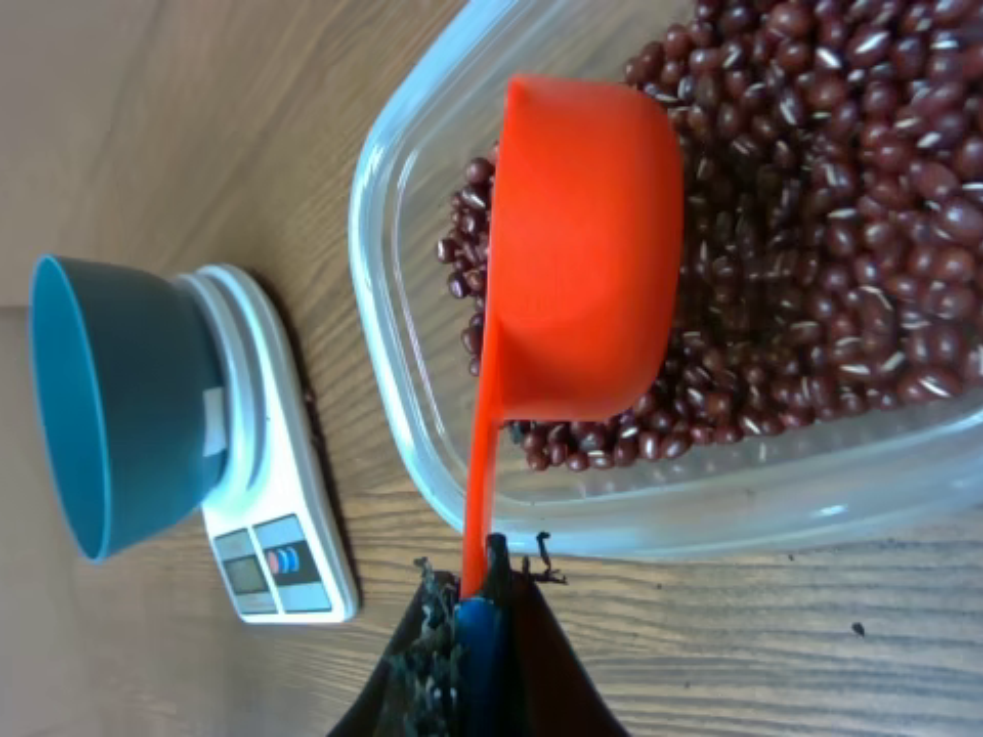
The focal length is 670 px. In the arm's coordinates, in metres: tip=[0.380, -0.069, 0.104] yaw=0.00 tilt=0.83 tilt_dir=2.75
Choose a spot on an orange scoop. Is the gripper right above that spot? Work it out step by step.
Orange scoop: at (588, 170)
Spot straight below the gripper: (677, 520)
Error right in the image ≈ -0.002 m
Error up in the image ≈ 0.063 m
Image right, in the arm's axes = (cos(yaw), sin(yaw)) = (cos(0.00), sin(0.00)) = (1.000, 0.000)
Image up, in the arm's axes = (-sin(yaw), cos(yaw)) = (0.000, 1.000)
Move = error right · image right + error up · image up = -0.002 · (1.000, 0.000) + 0.063 · (0.000, 1.000) = (-0.002, 0.063) m
Goal = tip + move = (0.380, -0.069) + (-0.002, 0.063) = (0.378, -0.006) m
Length of the move = √((-0.002)² + 0.063²) = 0.063 m
Lined up (within 0.02 m)? 0.063 ≥ 0.02, so no
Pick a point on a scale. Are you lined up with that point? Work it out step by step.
Scale: at (273, 535)
Spot straight below the gripper: (677, 520)
Error right in the image ≈ -0.281 m
Error up in the image ≈ -0.103 m
Image right, in the arm's axes = (cos(yaw), sin(yaw)) = (cos(0.00), sin(0.00)) = (1.000, 0.000)
Image up, in the arm's axes = (-sin(yaw), cos(yaw)) = (0.000, 1.000)
Move = error right · image right + error up · image up = -0.281 · (1.000, 0.000) + (-0.103) · (0.000, 1.000) = (-0.281, -0.103) m
Goal = tip + move = (0.380, -0.069) + (-0.281, -0.103) = (0.099, -0.172) m
Length of the move = √((-0.281)² + (-0.103)²) = 0.299 m
Lined up (within 0.02 m)? 0.299 ≥ 0.02, so no
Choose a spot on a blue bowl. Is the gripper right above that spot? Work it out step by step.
Blue bowl: at (123, 355)
Spot straight below the gripper: (677, 520)
Error right in the image ≈ -0.275 m
Error up in the image ≈ 0.007 m
Image right, in the arm's axes = (cos(yaw), sin(yaw)) = (cos(0.00), sin(0.00)) = (1.000, 0.000)
Image up, in the arm's axes = (-sin(yaw), cos(yaw)) = (0.000, 1.000)
Move = error right · image right + error up · image up = -0.275 · (1.000, 0.000) + 0.007 · (0.000, 1.000) = (-0.275, 0.007) m
Goal = tip + move = (0.380, -0.069) + (-0.275, 0.007) = (0.105, -0.062) m
Length of the move = √((-0.275)² + 0.007²) = 0.275 m
Lined up (within 0.02 m)? 0.275 ≥ 0.02, so no
